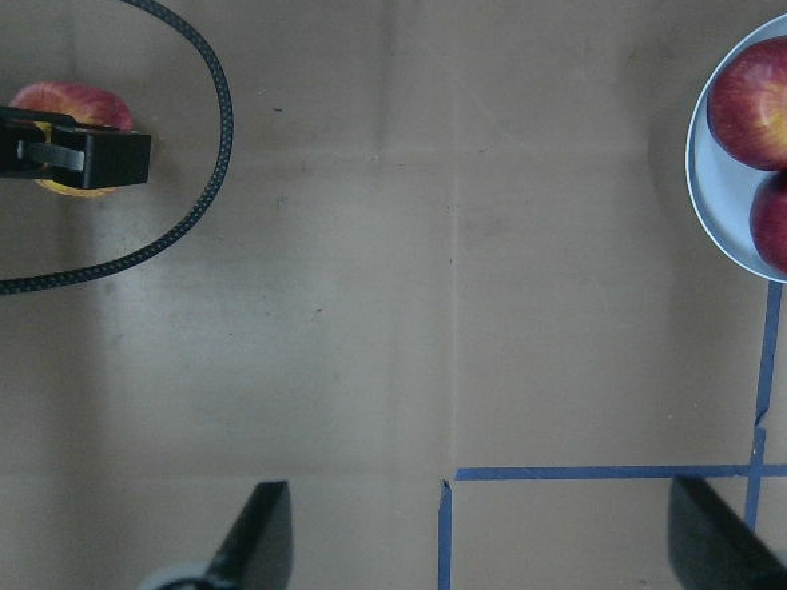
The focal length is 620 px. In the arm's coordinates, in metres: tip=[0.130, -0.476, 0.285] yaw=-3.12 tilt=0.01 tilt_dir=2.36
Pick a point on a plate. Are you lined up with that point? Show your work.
Plate: at (723, 183)
Spot straight below the gripper: (444, 301)
Offset right in the picture ≈ 0.195 m
Offset up in the picture ≈ 0.079 m
Picture right, in the arm's axes = (cos(yaw), sin(yaw)) = (cos(-3.12), sin(-3.12)) = (-1.000, -0.022)
Picture up, in the arm's axes = (-sin(yaw), cos(yaw)) = (0.022, -1.000)
Move = offset right * picture right + offset up * picture up = 0.195 * (-1.000, -0.022) + 0.079 * (0.022, -1.000) = (-0.193, -0.083) m
Target = tip + move = (0.130, -0.476) + (-0.193, -0.083) = (-0.063, -0.559) m
Length of the move = sqrt((-0.193)^2 + (-0.083)^2) = 0.210 m
Lined up (within 0.02 m)? 0.210 >= 0.02, so no
